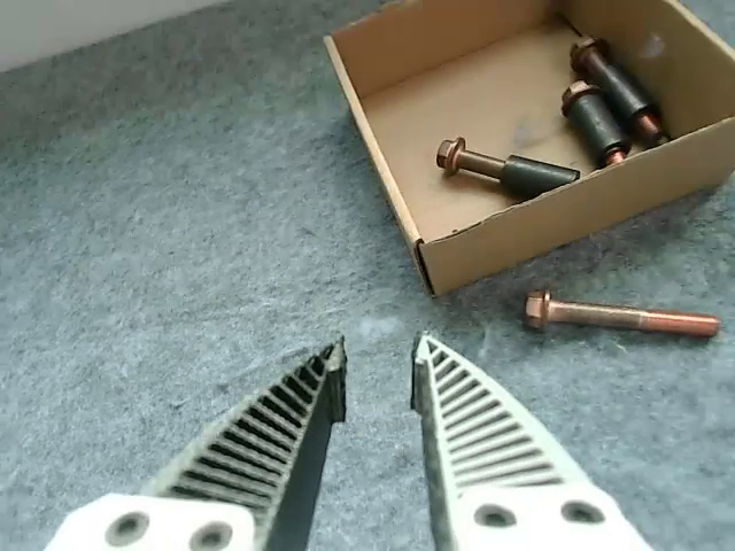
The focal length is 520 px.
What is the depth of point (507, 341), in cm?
23.3
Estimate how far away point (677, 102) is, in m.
0.24
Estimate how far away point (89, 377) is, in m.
0.28
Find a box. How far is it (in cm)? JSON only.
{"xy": [574, 219], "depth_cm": 22.9}
